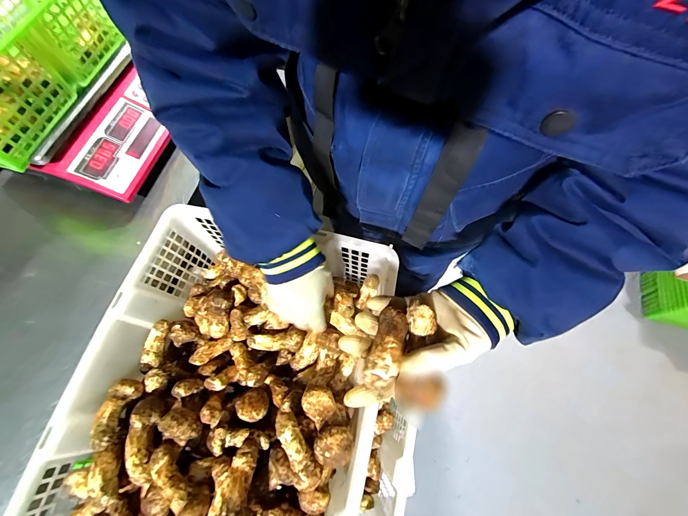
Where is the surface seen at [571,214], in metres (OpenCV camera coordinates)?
(0.194, -0.037, 0.253)

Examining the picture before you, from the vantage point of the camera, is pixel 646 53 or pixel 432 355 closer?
pixel 646 53

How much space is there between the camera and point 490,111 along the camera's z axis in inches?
6.40

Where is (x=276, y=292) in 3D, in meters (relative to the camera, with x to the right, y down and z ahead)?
(-0.080, 0.041, 0.350)

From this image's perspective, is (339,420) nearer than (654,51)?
No

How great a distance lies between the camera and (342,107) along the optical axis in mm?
300

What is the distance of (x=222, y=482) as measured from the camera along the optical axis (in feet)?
1.15

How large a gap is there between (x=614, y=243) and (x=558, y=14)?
189 millimetres

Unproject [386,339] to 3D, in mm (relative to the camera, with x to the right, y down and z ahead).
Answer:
(40, 75, 276)

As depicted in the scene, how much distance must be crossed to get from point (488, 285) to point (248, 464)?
0.34 metres

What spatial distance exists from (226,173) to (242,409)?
306 mm

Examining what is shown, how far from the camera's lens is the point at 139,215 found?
0.49m

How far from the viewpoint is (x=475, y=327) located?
274 mm

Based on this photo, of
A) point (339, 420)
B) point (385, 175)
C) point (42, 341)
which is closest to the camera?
point (385, 175)

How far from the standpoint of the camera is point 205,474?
14.29 inches

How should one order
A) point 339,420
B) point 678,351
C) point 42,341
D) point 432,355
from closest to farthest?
point 432,355
point 339,420
point 42,341
point 678,351

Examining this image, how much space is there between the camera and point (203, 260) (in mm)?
526

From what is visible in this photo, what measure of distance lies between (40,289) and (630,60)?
26.11 inches

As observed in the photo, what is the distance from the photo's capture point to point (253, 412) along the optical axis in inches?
15.54

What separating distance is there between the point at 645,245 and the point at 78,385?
0.61 meters

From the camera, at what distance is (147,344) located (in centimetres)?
43.1

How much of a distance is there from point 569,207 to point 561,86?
6.13 inches

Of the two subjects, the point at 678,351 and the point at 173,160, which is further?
the point at 678,351
